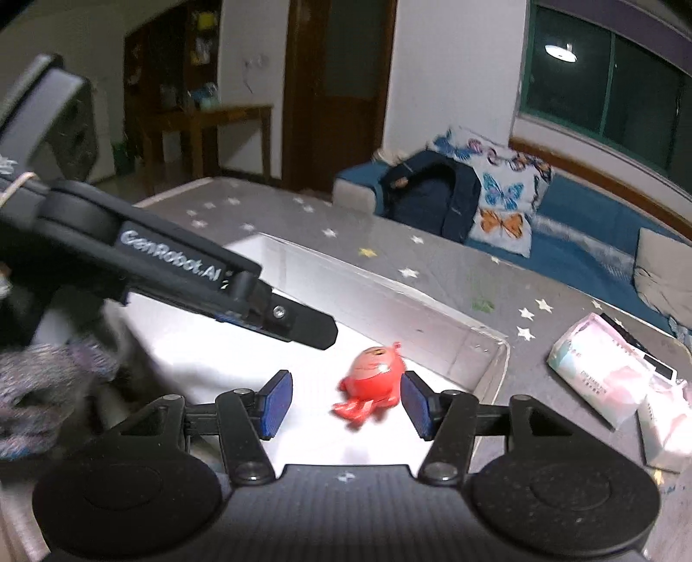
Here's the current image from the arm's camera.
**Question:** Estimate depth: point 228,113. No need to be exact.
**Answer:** 184 centimeters

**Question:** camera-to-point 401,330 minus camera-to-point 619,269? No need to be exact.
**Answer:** -98 centimeters

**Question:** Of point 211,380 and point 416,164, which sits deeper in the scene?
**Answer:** point 416,164

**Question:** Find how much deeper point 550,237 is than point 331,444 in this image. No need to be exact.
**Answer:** 123 centimeters

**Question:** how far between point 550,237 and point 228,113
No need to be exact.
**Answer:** 217 centimeters

